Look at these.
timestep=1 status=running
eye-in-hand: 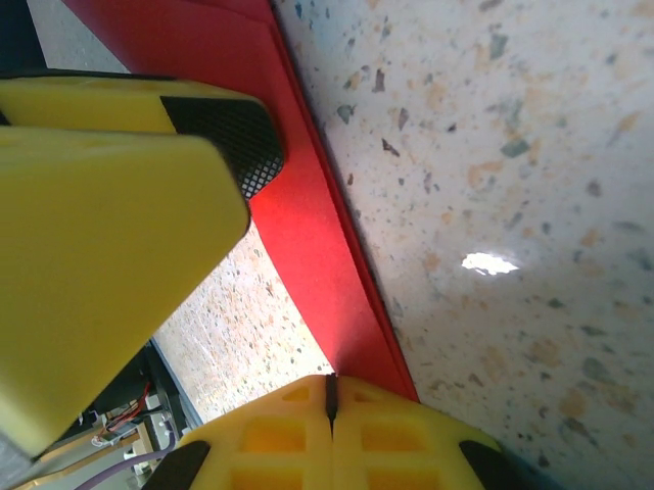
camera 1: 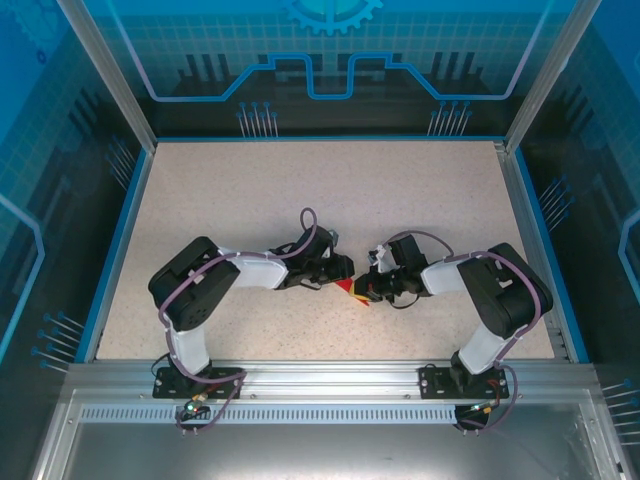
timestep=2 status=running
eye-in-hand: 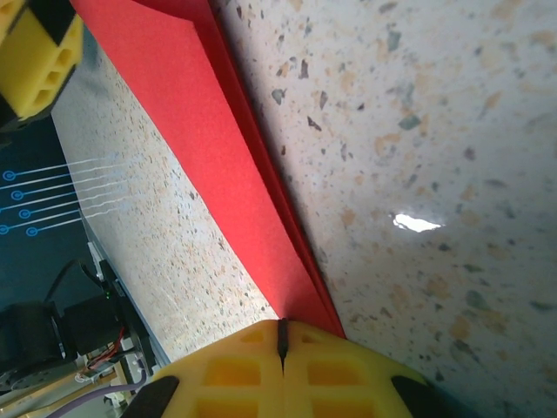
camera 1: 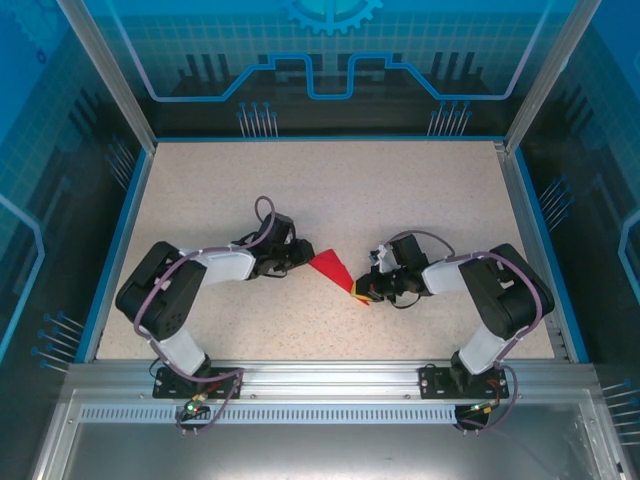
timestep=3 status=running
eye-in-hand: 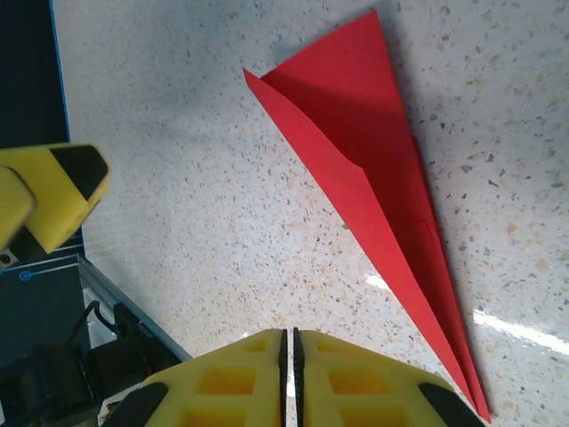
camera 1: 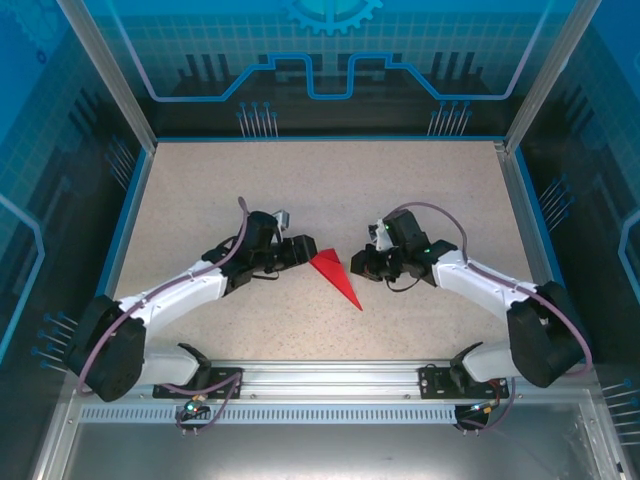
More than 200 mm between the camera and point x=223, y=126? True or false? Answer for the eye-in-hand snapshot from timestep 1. False
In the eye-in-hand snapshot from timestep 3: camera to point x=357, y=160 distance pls Approximately 176 mm.
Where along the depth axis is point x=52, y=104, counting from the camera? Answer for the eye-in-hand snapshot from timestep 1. Looks like 71 mm.
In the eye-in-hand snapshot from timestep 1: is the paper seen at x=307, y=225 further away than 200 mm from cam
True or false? False
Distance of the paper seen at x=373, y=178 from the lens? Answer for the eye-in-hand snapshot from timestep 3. I'd say 172 mm.
